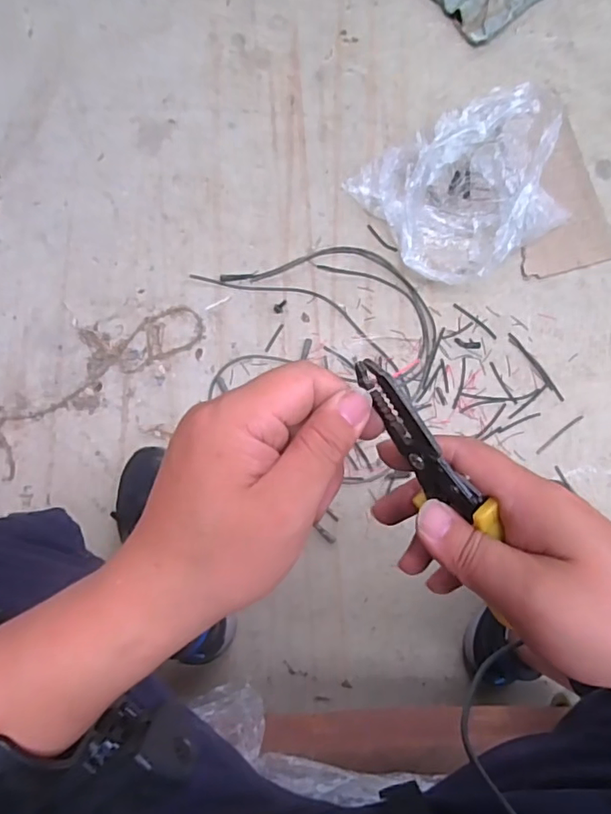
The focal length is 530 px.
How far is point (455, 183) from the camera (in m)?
0.71
